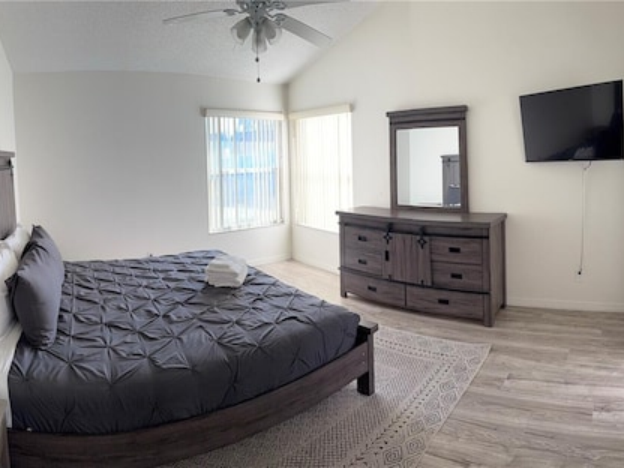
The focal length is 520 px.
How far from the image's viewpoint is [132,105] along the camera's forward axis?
5177 millimetres

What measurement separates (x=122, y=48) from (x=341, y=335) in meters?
3.49

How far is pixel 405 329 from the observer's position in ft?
13.5

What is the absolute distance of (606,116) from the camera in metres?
3.88

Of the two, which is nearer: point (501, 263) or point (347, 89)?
point (501, 263)

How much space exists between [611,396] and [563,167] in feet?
6.58

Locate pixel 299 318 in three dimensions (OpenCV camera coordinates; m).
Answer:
(-0.07, 0.44, 2.70)

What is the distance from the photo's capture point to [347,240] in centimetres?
496

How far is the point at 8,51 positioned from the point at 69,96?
705 millimetres

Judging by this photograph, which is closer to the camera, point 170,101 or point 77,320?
point 77,320

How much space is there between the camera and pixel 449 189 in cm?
483

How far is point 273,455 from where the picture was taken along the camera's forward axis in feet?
7.79

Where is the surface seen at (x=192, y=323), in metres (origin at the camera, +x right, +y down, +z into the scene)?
(-0.62, 0.46, 2.61)

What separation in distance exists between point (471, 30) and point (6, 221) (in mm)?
4073

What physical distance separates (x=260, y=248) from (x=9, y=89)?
3307mm

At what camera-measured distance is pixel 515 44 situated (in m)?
4.42

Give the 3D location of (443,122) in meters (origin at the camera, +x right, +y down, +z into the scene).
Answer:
(1.17, -1.00, 4.79)

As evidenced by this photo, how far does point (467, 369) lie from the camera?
3.35m

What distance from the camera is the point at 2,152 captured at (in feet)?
11.8

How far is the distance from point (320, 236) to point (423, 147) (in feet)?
5.96

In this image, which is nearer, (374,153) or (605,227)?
(605,227)

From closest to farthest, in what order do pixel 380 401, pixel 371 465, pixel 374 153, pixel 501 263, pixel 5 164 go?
pixel 371 465
pixel 380 401
pixel 5 164
pixel 501 263
pixel 374 153

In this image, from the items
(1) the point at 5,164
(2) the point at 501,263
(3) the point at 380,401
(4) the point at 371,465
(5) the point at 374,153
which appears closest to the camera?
(4) the point at 371,465
